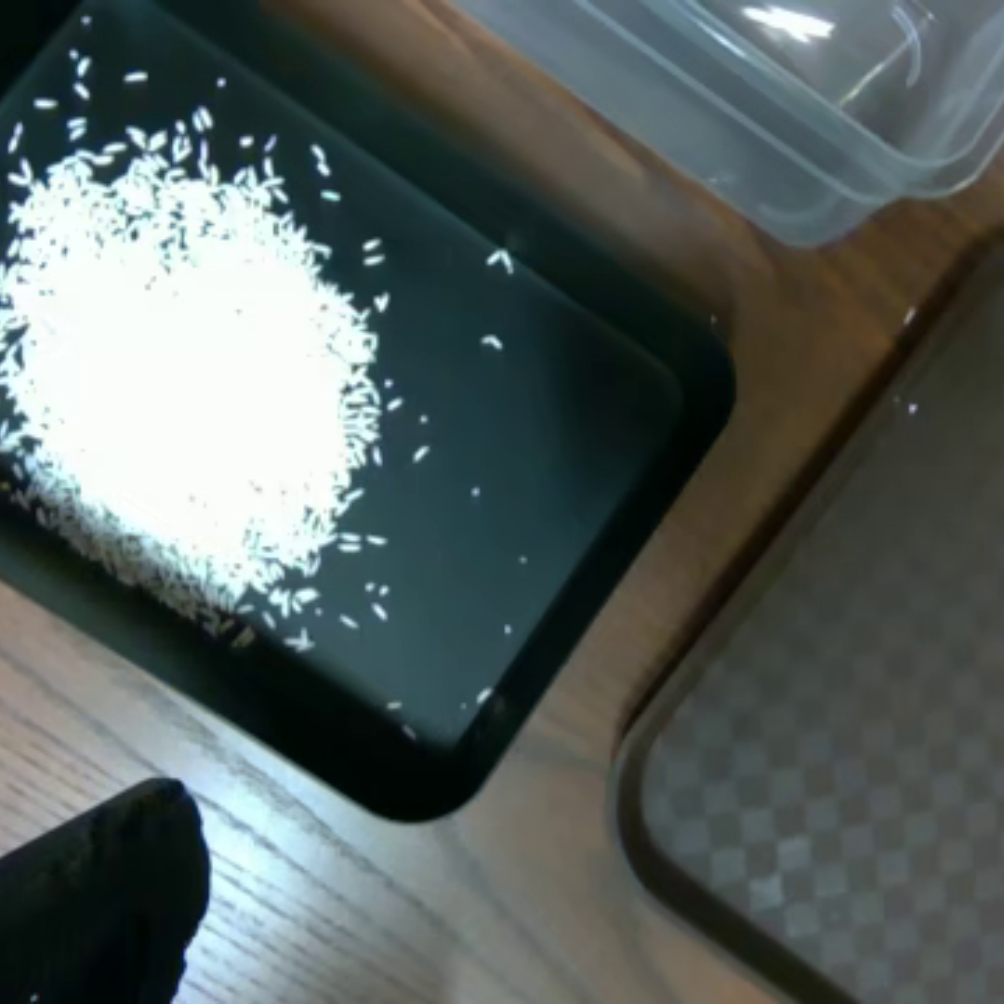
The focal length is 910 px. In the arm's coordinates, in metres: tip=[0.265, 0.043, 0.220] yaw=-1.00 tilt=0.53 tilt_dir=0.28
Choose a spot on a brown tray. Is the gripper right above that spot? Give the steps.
Brown tray: at (960, 651)
Spot straight below the gripper: (512, 627)
Gap right in the image ≈ 0.168 m
Gap up in the image ≈ -0.009 m
Image right, in the arm's axes = (cos(yaw), sin(yaw)) = (cos(-1.00), sin(-1.00)) = (0.540, -0.841)
Image up, in the arm's axes = (-sin(yaw), cos(yaw)) = (0.841, 0.540)
Move = gap right * image right + gap up * image up = 0.168 * (0.540, -0.841) + (-0.009) * (0.841, 0.540) = (0.083, -0.146) m
Goal = tip + move = (0.265, 0.043) + (0.083, -0.146) = (0.348, -0.103) m
Length of the move = sqrt(0.083^2 + (-0.146)^2) = 0.168 m
Lined up (within 0.02 m)? 0.168 >= 0.02, so no
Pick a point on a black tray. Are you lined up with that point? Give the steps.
Black tray: at (564, 422)
Spot straight below the gripper: (512, 627)
Gap right in the image ≈ 0.017 m
Gap up in the image ≈ 0.073 m
Image right, in the arm's axes = (cos(yaw), sin(yaw)) = (cos(-1.00), sin(-1.00)) = (0.540, -0.841)
Image up, in the arm's axes = (-sin(yaw), cos(yaw)) = (0.841, 0.540)
Move = gap right * image right + gap up * image up = 0.017 * (0.540, -0.841) + 0.073 * (0.841, 0.540) = (0.071, 0.025) m
Goal = tip + move = (0.265, 0.043) + (0.071, 0.025) = (0.336, 0.068) m
Length of the move = sqrt(0.071^2 + 0.025^2) = 0.075 m
Lined up (within 0.02 m)? 0.075 >= 0.02, so no
